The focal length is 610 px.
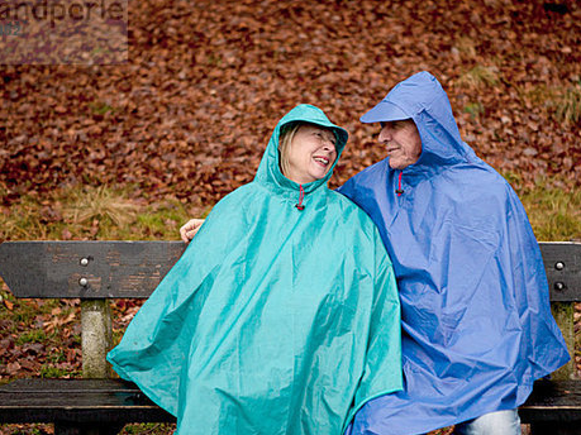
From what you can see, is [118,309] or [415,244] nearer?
[415,244]

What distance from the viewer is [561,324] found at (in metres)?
3.06

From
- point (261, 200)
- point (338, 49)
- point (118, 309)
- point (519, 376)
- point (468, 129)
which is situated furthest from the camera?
point (338, 49)

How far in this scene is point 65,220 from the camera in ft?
20.8

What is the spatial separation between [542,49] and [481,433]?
320 inches

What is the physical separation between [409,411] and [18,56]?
9894 mm

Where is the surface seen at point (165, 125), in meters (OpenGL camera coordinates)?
(-1.68, 1.23, -8.35)

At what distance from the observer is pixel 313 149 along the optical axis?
3069 millimetres

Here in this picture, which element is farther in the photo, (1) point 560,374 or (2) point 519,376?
(1) point 560,374

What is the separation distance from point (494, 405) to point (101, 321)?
1981 mm

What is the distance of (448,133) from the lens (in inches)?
113

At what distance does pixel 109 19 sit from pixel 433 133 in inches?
372

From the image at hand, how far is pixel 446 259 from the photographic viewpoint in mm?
2709

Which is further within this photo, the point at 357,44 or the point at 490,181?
the point at 357,44

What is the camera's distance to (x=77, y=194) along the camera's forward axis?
692cm

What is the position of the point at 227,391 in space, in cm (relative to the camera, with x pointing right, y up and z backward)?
(-25, -69, -243)

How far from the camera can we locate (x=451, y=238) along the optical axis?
273 centimetres

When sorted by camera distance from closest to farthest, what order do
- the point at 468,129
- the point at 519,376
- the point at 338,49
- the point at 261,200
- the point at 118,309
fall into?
1. the point at 519,376
2. the point at 261,200
3. the point at 118,309
4. the point at 468,129
5. the point at 338,49

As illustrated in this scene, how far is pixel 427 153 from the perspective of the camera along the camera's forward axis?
2845 millimetres

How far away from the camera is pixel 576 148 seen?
7368 millimetres

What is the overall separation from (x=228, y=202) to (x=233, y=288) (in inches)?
19.5

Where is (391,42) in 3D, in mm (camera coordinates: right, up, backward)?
(1583, 2738, -9549)

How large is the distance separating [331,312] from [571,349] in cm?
129
